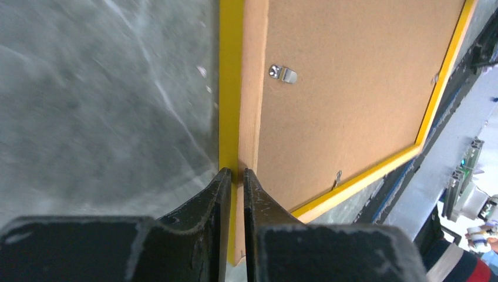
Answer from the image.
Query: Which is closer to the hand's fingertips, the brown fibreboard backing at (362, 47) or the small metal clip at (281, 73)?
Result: The small metal clip, it's closer.
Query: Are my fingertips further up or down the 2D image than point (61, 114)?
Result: In the 2D image, the fingertips appear further down.
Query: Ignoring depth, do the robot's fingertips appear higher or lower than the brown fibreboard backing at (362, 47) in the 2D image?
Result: In the 2D image, the robot's fingertips appear lower than the brown fibreboard backing at (362, 47).
